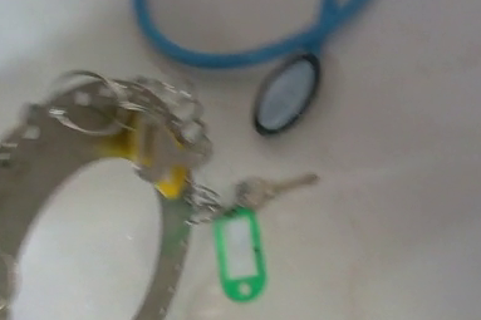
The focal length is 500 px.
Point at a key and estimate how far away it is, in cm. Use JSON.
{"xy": [256, 190], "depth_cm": 25.0}
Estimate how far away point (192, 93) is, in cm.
28.6
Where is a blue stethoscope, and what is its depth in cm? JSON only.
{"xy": [288, 92], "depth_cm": 24.9}
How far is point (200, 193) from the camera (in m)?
0.26
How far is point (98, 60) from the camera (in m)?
0.32
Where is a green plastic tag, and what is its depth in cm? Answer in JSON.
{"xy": [240, 255], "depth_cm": 24.3}
